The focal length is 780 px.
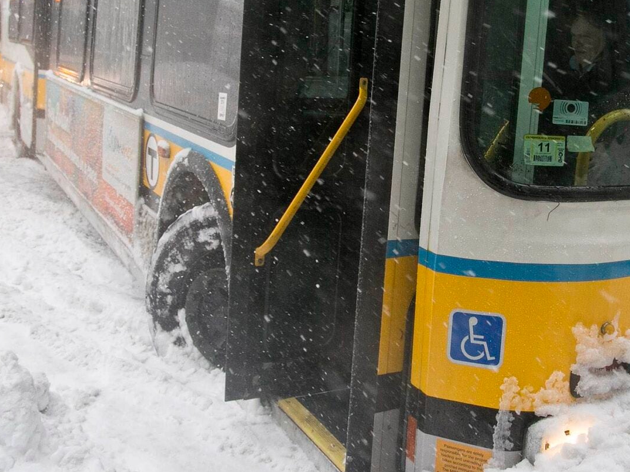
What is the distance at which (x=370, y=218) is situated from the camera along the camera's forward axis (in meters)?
2.41

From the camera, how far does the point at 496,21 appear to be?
2.08 metres

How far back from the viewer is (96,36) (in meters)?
6.13

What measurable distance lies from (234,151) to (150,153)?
1.67 meters

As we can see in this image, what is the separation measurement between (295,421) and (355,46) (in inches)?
66.1

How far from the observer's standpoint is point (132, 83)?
5.13 meters

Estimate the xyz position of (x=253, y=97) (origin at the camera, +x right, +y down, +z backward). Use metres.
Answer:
(-0.22, -0.52, -2.88)

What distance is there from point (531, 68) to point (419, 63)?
0.33m

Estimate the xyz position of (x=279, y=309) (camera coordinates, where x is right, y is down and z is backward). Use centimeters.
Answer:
(-14, 29, -328)

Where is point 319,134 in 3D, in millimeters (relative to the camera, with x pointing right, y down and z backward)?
(23, -425, -3230)

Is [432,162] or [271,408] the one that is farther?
[271,408]

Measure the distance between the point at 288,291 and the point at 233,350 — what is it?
0.35 meters

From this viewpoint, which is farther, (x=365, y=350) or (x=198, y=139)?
(x=198, y=139)

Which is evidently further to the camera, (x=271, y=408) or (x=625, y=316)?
(x=271, y=408)

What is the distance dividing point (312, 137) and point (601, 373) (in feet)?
4.83

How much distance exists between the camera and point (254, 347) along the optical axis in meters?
3.16

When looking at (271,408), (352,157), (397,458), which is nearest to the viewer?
(397,458)

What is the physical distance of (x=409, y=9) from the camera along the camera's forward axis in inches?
86.9

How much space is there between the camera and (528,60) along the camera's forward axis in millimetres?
2116

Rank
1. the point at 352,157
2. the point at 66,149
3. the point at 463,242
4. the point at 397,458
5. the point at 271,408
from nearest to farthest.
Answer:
1. the point at 463,242
2. the point at 397,458
3. the point at 352,157
4. the point at 271,408
5. the point at 66,149

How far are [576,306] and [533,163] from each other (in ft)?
1.43

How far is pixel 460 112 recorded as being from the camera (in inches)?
83.8

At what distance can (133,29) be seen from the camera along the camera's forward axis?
5050 millimetres
